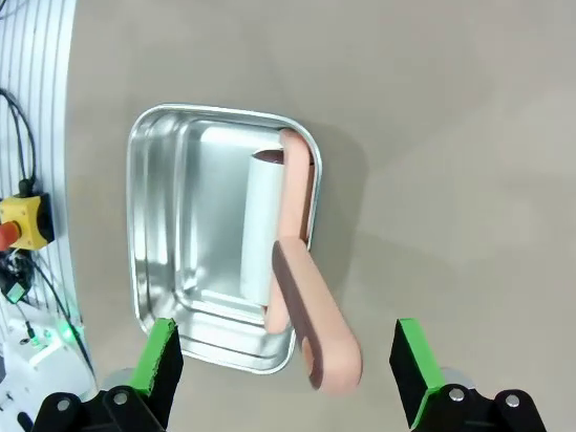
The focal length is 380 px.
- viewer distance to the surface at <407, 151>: 25.3cm.
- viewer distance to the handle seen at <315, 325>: 14.0cm.
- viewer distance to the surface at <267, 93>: 26.3cm.
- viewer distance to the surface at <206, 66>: 26.6cm.
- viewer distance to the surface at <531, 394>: 28.1cm.
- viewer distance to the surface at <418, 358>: 10.9cm.
